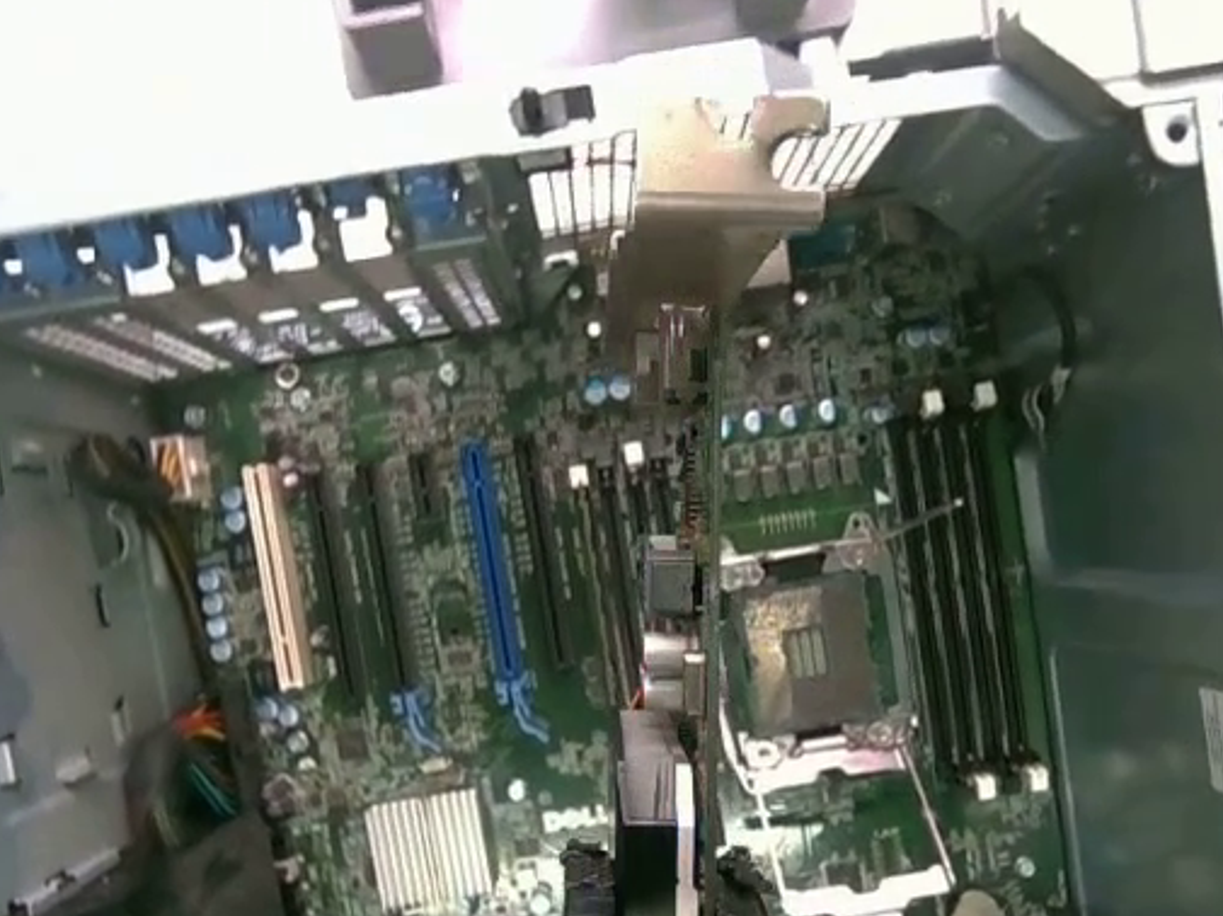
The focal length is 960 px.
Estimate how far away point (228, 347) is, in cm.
33.6
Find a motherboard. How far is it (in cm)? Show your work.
Position in the image: (427, 517)
Opposite edges: (258, 727), (1022, 573)
Span in the image = sqrt((1022 - 258)^2 + (727 - 573)^2) = 779 px
Physical span ≈ 30.4 cm
Distance = focal length * physical span / span in the image = 960 * 30.4 / 779 = 37.5 cm
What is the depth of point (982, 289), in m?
0.368
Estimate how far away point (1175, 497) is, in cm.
26.0
